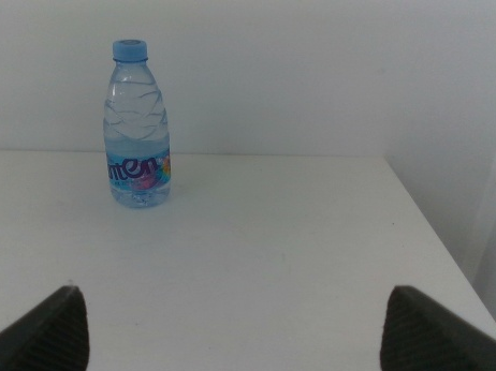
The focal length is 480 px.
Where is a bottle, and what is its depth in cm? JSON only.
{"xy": [135, 121], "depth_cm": 47.7}
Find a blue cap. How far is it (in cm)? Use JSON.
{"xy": [128, 48], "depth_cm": 46.0}
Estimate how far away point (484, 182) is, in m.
0.67
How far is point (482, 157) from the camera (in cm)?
65.1
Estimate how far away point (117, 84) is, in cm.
47.0
